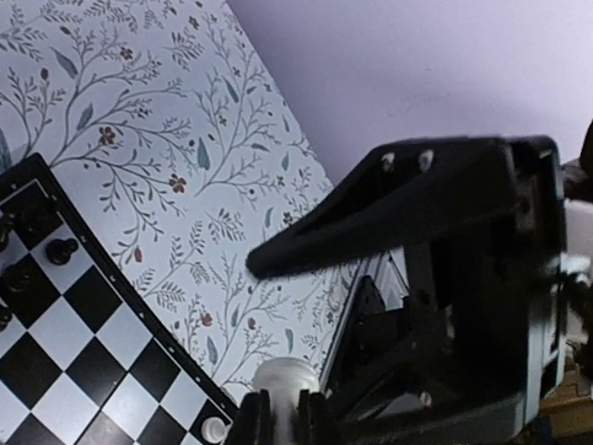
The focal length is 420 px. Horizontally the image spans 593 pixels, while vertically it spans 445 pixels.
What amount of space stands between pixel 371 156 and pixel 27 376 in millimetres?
203

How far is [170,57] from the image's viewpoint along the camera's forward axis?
1.231 feet

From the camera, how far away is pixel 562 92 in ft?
1.533

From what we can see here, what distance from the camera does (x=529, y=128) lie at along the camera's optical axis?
0.512 meters

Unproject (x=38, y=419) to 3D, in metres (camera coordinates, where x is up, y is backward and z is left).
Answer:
(-0.108, -0.178, 0.135)

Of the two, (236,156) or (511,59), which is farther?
(511,59)

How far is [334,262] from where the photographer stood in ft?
0.369

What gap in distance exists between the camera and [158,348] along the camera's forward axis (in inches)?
10.34

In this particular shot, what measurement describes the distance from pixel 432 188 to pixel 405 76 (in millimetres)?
477

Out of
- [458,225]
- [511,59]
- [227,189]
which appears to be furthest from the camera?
[511,59]

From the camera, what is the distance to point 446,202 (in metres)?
0.106

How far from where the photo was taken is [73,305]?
0.219 meters

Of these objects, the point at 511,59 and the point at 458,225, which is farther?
the point at 511,59

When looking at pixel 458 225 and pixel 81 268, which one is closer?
pixel 458 225

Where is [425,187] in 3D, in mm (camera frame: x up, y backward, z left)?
(9, -109, -35)

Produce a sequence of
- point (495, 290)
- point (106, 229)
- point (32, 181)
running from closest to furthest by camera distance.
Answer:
point (495, 290), point (32, 181), point (106, 229)

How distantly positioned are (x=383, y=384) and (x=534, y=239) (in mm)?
88

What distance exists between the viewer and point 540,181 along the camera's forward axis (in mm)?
116

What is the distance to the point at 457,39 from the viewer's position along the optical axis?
481 millimetres

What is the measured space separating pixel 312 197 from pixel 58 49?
35.4 cm

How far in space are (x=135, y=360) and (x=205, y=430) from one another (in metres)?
0.073

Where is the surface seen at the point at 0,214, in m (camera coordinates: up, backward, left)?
(0.002, -0.192, 0.163)

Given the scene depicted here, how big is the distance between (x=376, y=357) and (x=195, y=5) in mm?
474
